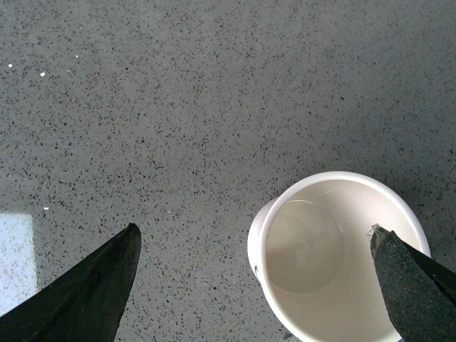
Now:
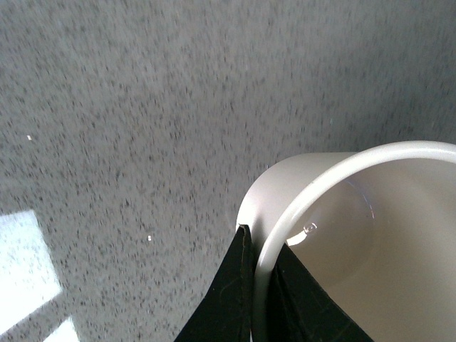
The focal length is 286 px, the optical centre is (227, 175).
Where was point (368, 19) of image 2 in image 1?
[381, 20]
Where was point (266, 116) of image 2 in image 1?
[282, 84]
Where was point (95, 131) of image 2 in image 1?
[128, 74]
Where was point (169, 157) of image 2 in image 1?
[189, 106]
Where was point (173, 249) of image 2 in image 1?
[178, 188]
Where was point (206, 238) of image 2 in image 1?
[212, 183]
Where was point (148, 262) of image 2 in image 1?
[152, 197]
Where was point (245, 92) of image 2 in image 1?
[265, 62]
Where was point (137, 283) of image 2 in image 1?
[138, 215]
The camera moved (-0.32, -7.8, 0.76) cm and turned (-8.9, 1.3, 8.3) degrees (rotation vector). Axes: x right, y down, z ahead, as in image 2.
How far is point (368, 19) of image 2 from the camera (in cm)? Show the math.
In image 1: (381, 20)
Lens distortion: small
With the camera's turn undone = (381, 20) rotated by (8.9, -1.3, -8.3) degrees = (360, -64)
Shift in y = -64 - 19 = -83 px
Pixels from centre = -64 - 175 = -239 px
Depth = (focal length * move down - pixels from centre * move ahead) / shift = (286 * (-7.8) - (-239) * 0.76) / (-83) = (-2230.8 - (-181.64)) / (-83) = -2049.16 / (-83) = 24.7 cm
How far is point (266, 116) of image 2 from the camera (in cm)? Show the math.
In image 1: (282, 84)
Lens distortion: small
With the camera's turn undone = (282, 84) rotated by (8.9, -1.3, -8.3) degrees = (261, 26)
Shift in y = 26 - 116 = -90 px
Pixels from centre = 26 - 175 = -149 px
Depth = (focal length * move down - pixels from centre * move ahead) / shift = (286 * (-7.8) - (-149) * 0.76) / (-90) = (-2230.8 - (-113.24)) / (-90) = -2117.56 / (-90) = 23.5 cm
